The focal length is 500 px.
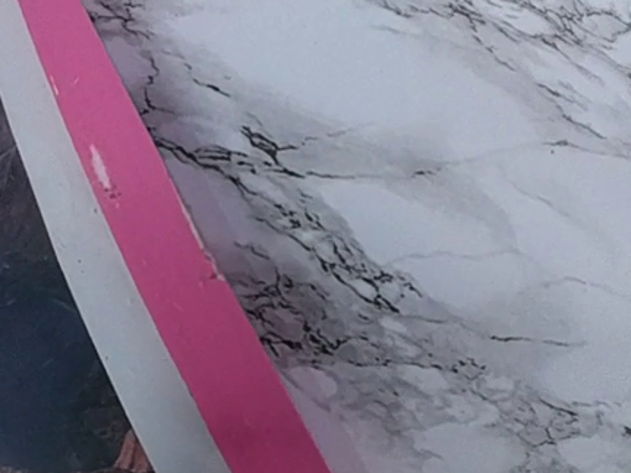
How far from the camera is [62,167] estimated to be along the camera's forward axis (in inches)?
5.55

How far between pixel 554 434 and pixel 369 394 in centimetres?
5.7

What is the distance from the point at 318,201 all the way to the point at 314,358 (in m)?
0.045

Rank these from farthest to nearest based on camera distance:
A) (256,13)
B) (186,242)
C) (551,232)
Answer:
1. (256,13)
2. (551,232)
3. (186,242)

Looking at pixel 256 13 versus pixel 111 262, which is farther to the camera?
pixel 256 13

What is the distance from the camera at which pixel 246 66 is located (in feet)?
0.525

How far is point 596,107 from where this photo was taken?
16.1cm

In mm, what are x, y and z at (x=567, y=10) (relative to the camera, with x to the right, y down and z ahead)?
(103, -92, 175)

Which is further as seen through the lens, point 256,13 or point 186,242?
point 256,13

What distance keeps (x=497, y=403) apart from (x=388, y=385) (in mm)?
32

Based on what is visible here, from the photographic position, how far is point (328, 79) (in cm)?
15.9

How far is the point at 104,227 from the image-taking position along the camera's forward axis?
13.5cm

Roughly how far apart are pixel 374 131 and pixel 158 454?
11.2cm

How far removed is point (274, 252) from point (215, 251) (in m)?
0.017

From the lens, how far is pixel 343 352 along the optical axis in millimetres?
133

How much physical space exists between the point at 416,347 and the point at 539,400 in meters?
0.041

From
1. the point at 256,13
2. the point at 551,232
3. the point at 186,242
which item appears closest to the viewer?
the point at 186,242

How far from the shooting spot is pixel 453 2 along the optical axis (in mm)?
172

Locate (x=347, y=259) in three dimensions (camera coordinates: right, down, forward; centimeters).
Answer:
(0.9, 0.6, 14.1)

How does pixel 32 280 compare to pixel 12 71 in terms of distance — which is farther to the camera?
pixel 12 71

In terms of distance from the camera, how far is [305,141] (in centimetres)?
15.2

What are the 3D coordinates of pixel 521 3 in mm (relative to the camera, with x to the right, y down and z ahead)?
(82, -91, 174)

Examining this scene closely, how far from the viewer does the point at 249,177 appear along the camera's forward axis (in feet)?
0.485
